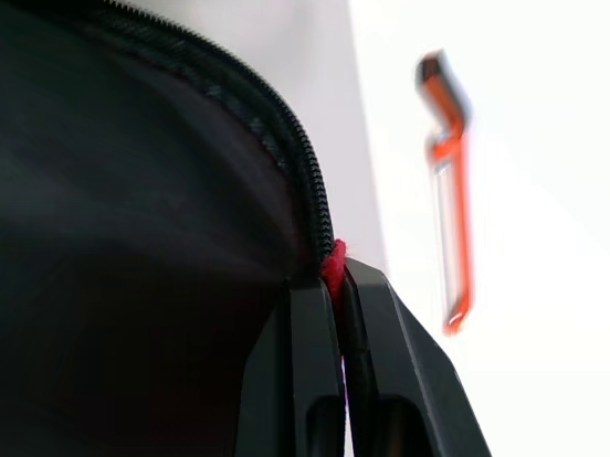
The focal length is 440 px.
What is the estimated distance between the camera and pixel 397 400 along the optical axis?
6.2 cm

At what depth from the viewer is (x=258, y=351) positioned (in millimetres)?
68

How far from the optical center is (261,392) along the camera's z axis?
0.063 metres

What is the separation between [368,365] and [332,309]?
13 millimetres

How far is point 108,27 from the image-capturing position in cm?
11.3

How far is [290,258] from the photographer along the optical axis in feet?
0.338

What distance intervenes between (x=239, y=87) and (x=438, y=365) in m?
0.080

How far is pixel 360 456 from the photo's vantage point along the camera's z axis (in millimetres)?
66

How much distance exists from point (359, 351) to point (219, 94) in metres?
0.075

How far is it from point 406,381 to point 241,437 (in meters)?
0.025

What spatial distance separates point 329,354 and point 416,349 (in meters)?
0.014

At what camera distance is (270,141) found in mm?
109

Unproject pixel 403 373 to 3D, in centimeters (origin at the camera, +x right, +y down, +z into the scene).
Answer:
(1.4, 2.1, 6.4)

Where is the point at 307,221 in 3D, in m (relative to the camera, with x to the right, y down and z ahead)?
(0.000, -0.002, 0.099)

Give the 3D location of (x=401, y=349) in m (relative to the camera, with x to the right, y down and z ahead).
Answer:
(0.015, 0.019, 0.068)

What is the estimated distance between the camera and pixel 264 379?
0.064m

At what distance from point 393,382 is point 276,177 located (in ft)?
0.196

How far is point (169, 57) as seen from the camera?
112 mm
